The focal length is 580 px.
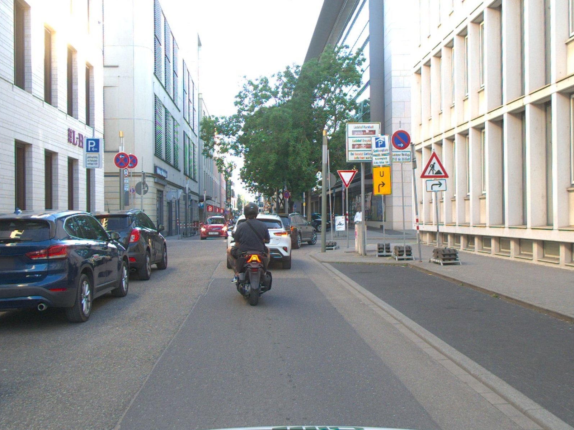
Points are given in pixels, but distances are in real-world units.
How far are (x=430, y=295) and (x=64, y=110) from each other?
1560 cm

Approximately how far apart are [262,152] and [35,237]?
3055 cm

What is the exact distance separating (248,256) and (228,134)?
33752 mm

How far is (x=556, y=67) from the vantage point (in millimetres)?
13288

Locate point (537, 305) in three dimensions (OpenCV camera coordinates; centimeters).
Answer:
(391, 134, 902)

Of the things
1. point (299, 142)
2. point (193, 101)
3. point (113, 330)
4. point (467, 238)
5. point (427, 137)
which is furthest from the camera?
point (193, 101)

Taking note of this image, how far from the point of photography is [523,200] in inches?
624

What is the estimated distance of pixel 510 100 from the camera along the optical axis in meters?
15.9

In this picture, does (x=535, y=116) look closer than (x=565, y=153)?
No

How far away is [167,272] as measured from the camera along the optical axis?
1560 centimetres

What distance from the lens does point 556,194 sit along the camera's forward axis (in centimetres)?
1338

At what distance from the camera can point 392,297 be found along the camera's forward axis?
35.4 ft

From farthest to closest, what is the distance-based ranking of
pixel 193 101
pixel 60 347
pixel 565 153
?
pixel 193 101, pixel 565 153, pixel 60 347

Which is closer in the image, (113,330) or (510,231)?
(113,330)

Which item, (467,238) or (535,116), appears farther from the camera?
(467,238)

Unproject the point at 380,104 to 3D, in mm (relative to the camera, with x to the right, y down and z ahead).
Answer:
(7379, -8293, 45535)

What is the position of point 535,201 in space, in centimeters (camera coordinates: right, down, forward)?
(624, -33, 1456)

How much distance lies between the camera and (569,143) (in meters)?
13.2

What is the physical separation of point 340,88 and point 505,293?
28.8m

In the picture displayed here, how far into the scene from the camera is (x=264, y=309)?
9.45m

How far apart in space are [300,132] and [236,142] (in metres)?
6.52

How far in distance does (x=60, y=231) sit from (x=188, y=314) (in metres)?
2.25

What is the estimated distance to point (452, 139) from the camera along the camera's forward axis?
2100cm
